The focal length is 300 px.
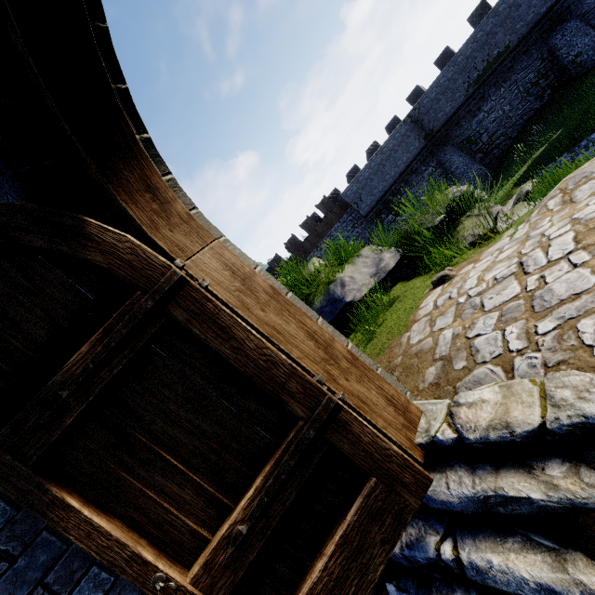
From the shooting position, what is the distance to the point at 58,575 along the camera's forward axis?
180 cm

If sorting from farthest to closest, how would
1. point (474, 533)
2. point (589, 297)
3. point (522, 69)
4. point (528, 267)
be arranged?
point (522, 69) → point (528, 267) → point (589, 297) → point (474, 533)

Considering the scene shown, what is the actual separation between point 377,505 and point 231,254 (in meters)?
1.92

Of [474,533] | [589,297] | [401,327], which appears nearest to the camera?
[474,533]

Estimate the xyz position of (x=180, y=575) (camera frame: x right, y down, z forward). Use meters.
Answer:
(-0.61, 1.45, 1.55)

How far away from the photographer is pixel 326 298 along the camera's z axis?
5.70 m

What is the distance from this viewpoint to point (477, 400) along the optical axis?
6.92 feet

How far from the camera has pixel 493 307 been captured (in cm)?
270

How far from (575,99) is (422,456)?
77.8ft

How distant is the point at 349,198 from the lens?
23453 mm

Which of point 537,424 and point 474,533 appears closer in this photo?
point 537,424

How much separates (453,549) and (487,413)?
852 mm

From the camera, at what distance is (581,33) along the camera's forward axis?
1714 cm

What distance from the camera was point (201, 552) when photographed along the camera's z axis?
5.33ft

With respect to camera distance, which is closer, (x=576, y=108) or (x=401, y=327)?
(x=401, y=327)

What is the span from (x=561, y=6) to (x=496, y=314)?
26549mm

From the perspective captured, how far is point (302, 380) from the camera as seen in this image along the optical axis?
70.7 inches

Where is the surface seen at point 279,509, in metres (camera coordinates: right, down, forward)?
(-0.10, 1.19, 1.68)

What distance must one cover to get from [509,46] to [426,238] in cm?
2213

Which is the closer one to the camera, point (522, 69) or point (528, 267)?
point (528, 267)

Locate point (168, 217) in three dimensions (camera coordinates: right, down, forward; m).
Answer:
(-0.91, -0.57, 2.09)

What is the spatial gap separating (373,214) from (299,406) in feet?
78.6

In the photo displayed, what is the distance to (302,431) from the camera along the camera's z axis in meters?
1.75
